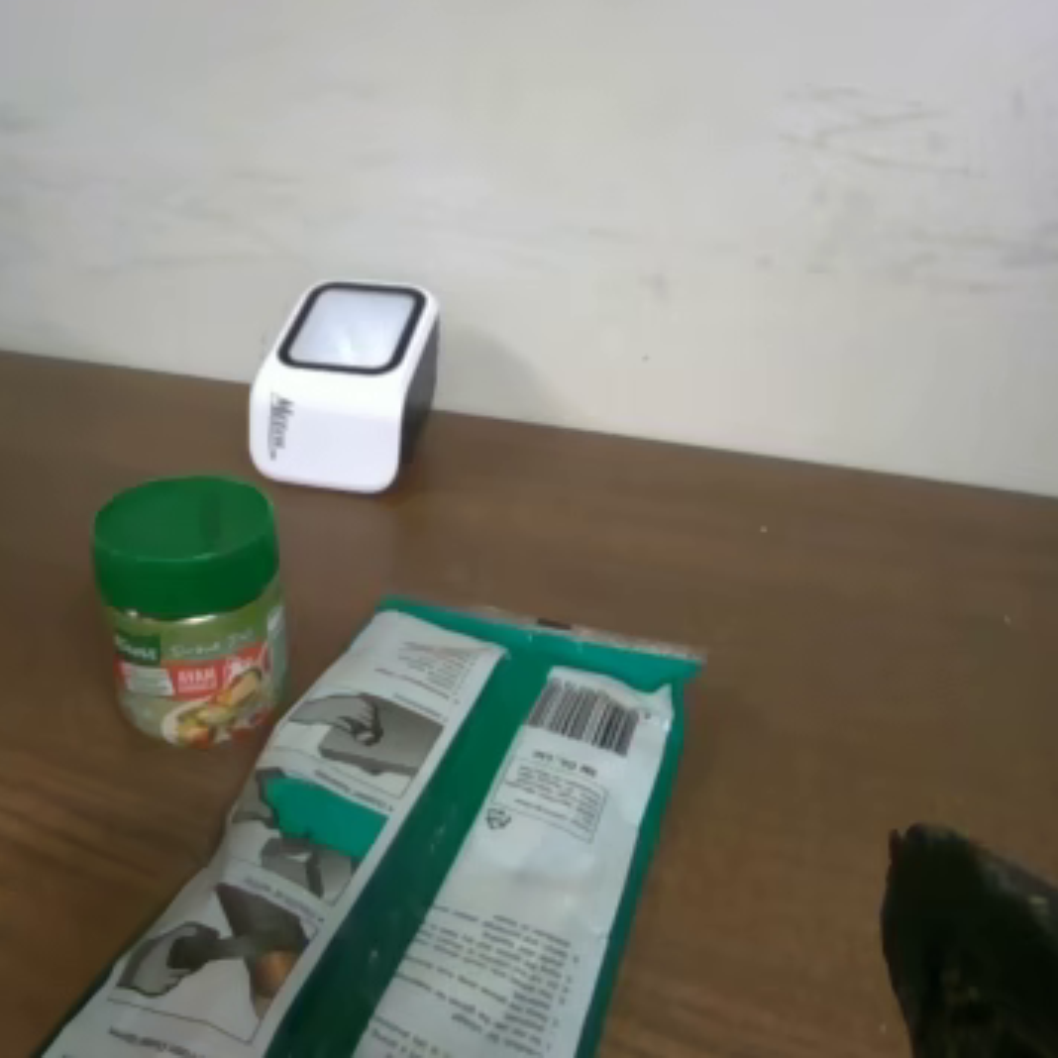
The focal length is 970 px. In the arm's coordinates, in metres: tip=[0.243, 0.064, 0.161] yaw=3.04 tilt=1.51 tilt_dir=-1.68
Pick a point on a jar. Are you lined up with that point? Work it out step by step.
Jar: at (182, 527)
Spot straight below the gripper: below the image
Error right in the image ≈ -0.074 m
Error up in the image ≈ 0.231 m
Image right, in the arm's axes = (cos(yaw), sin(yaw)) = (cos(3.04), sin(3.04)) = (-0.995, 0.101)
Image up, in the arm's axes = (-sin(yaw), cos(yaw)) = (-0.101, -0.995)
Move = error right * image right + error up * image up = -0.074 * (-0.995, 0.101) + 0.231 * (-0.101, -0.995) = (0.050, -0.237) m
Goal = tip + move = (0.243, 0.064) + (0.050, -0.237) = (0.293, -0.173) m
Distance to move = sqrt(0.050^2 + (-0.237)^2) = 0.242 m
Lined up (within 0.02 m)? 0.242 >= 0.02, so no
